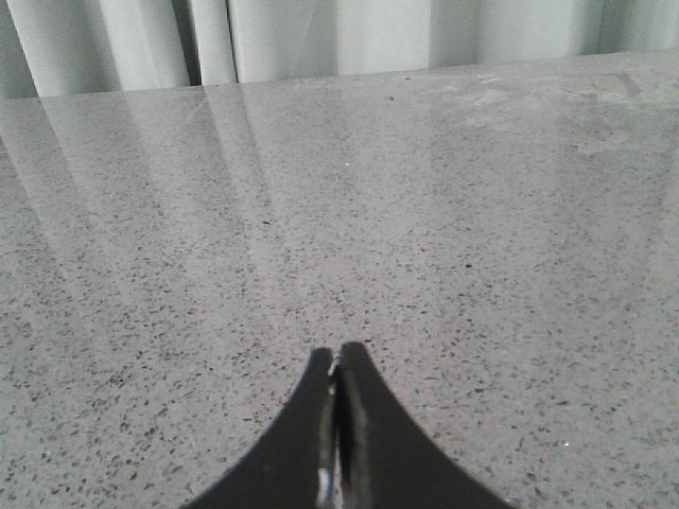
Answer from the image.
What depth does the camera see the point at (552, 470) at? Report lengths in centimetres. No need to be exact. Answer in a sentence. Seen from the camera, the point at (552, 470) lies at a depth of 16 cm.
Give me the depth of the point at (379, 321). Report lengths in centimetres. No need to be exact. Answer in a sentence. The depth of the point at (379, 321) is 23 cm.
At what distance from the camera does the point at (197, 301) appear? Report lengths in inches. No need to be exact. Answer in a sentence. From the viewpoint of this photo, the point at (197, 301) is 10 in away.
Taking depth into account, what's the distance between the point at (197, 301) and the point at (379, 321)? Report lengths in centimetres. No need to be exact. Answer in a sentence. Taking depth into account, the point at (197, 301) and the point at (379, 321) are 9 cm apart.
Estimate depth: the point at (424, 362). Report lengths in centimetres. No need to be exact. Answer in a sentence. The range from the camera to the point at (424, 362) is 21 cm.
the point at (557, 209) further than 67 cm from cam no
